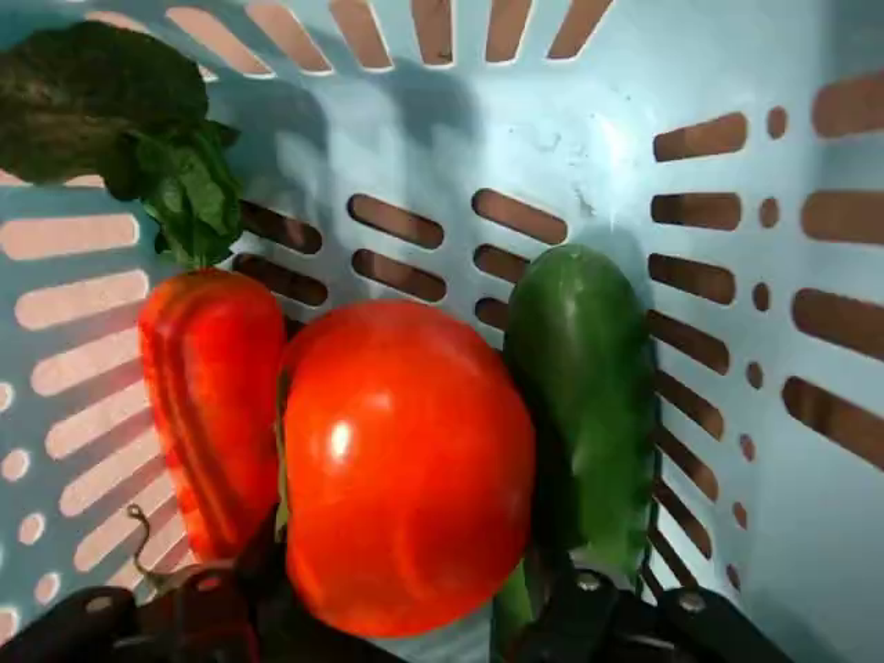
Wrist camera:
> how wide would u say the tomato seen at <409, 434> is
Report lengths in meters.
Roughly 0.061 meters
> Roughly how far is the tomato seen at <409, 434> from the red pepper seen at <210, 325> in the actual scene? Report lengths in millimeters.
Roughly 72 millimeters
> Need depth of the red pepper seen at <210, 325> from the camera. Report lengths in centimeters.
Roughly 15.1 centimeters
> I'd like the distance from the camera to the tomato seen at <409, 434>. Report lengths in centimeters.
Roughly 11.8 centimeters
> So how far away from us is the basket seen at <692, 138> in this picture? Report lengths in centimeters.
Roughly 12.1 centimeters
